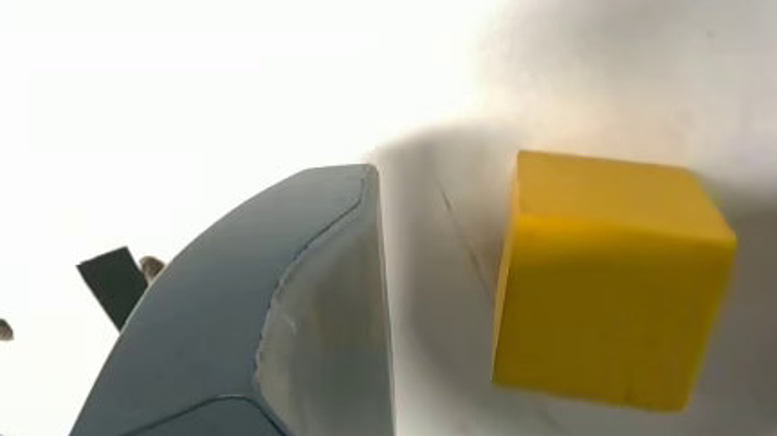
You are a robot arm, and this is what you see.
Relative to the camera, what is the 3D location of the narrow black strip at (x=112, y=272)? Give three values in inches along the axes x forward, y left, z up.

(8.2, 3.0, -0.4)

